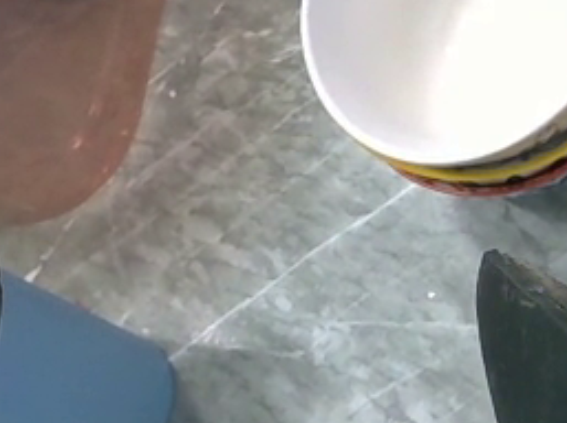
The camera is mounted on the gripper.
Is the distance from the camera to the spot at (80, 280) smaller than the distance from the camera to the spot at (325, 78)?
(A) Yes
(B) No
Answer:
B
